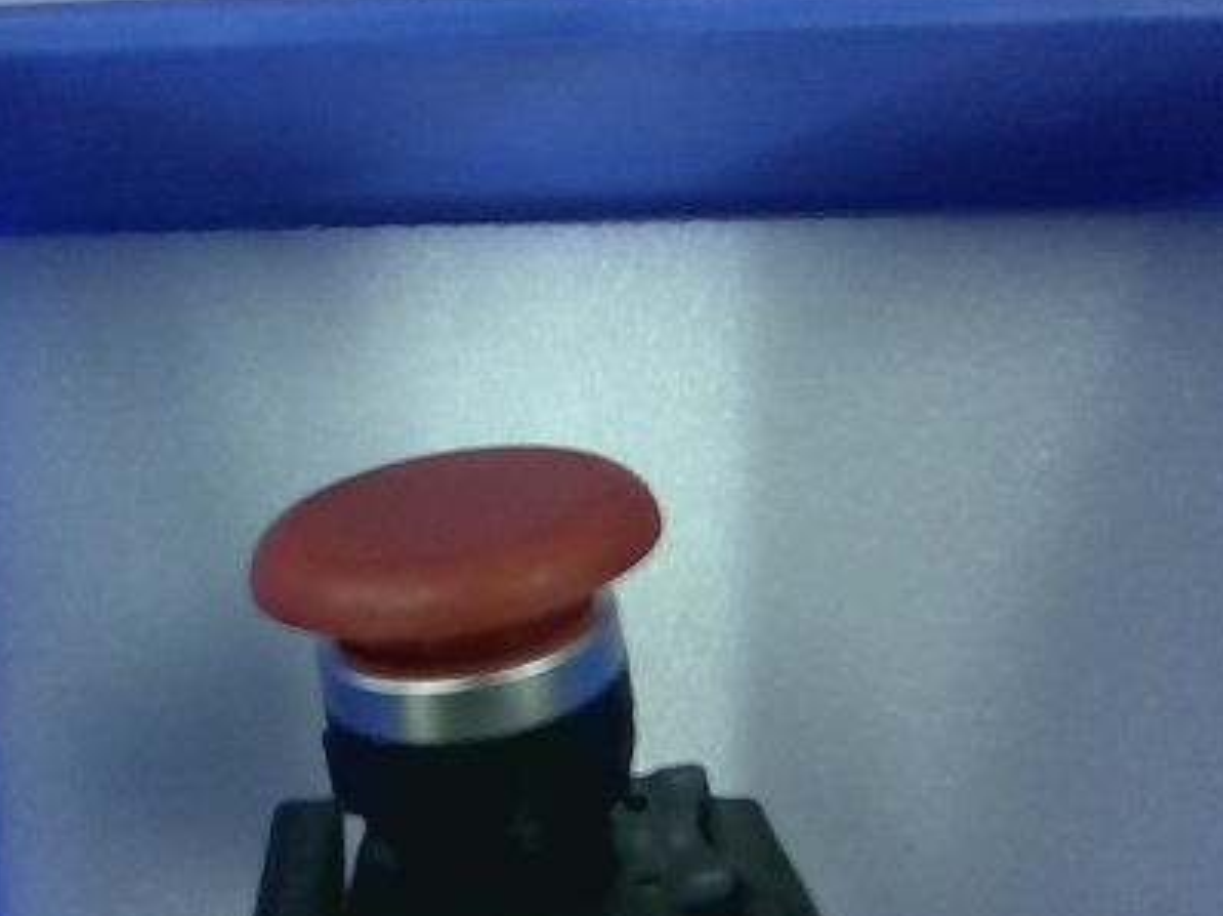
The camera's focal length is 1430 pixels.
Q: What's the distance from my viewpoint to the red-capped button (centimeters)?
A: I'd estimate 13.9 cm.
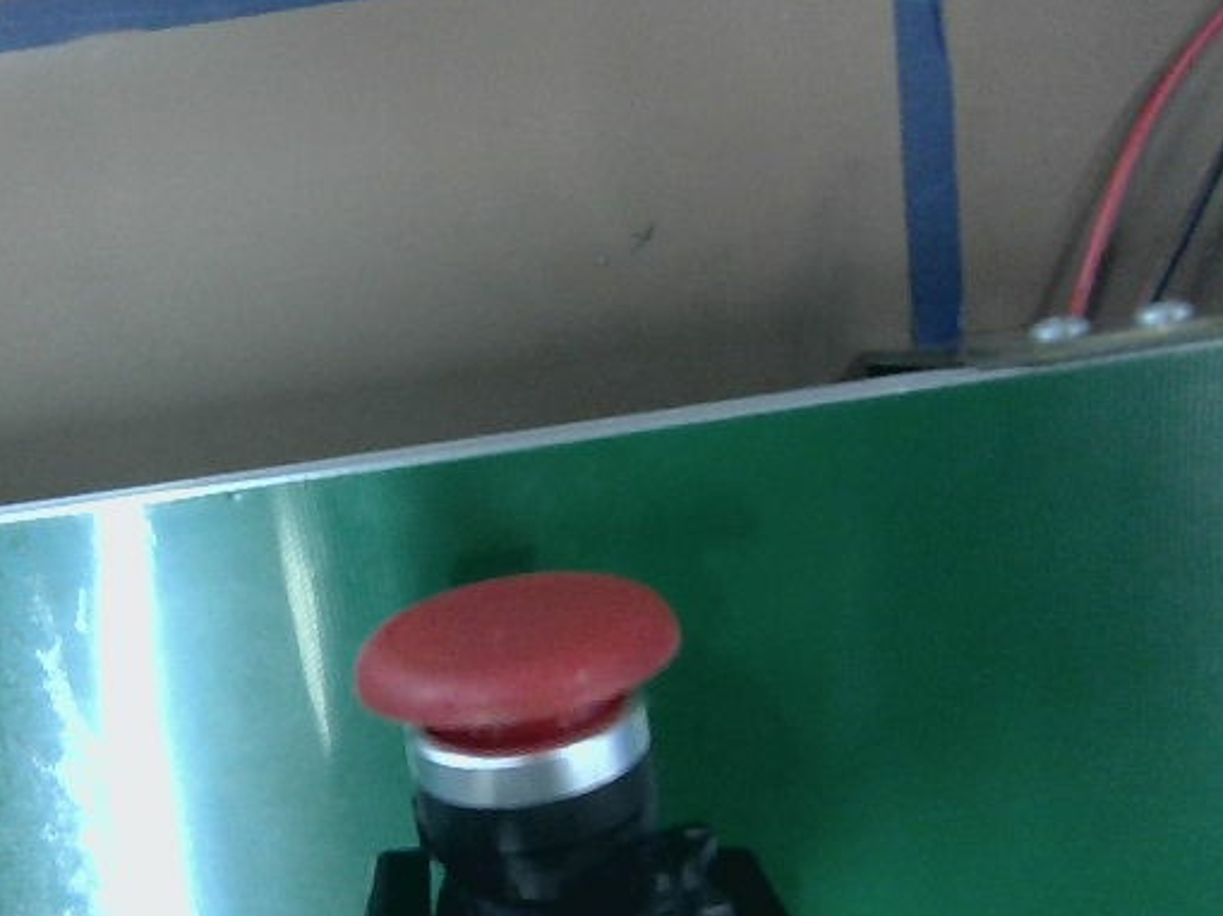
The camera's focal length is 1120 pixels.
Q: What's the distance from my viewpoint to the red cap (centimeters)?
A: I'd estimate 14.3 cm.
